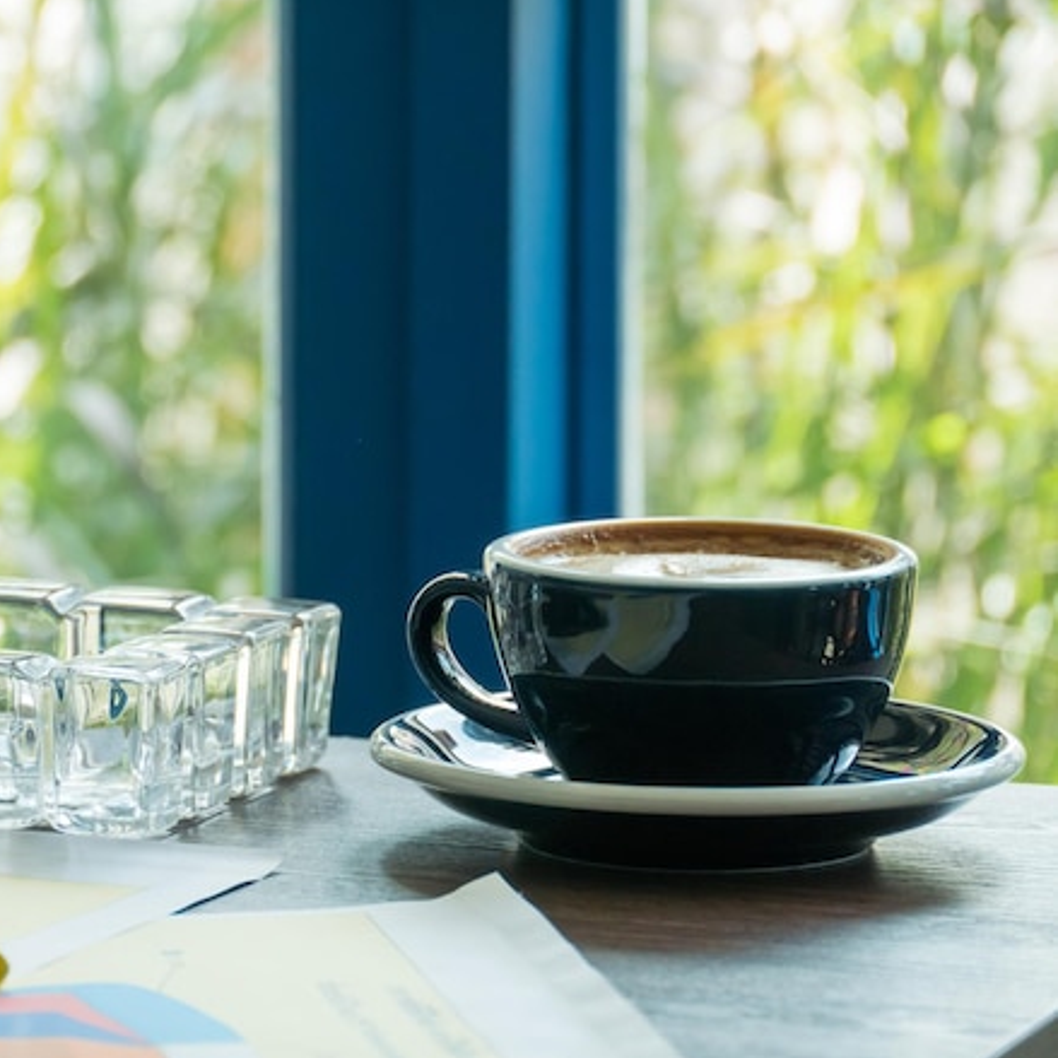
From the viewpoint of this photo, the spot at (54, 625) is 97 centimeters away.
The estimated depth of the cup rim at (743, 526) from the camera is 91 centimeters.
The saucer rim at (702, 796) is at a depth of 84 centimeters.
The navy blue coffee cup is at a depth of 85 centimeters.
